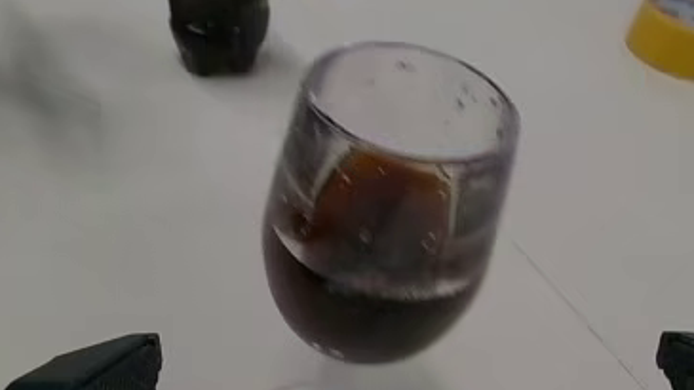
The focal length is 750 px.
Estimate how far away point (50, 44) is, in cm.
48.0
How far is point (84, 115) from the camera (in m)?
0.44
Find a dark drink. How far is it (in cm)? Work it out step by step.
Pixel: (219, 18)
Edge pixels: (172, 27), (267, 27)
Size in the image = 267 − 172 = 95 px
Actual size ≈ 5.9 cm
Depth = focal length × actual size ÷ size in the image = 750 × 5.9 ÷ 95 = 46.6 cm
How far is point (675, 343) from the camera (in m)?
0.10
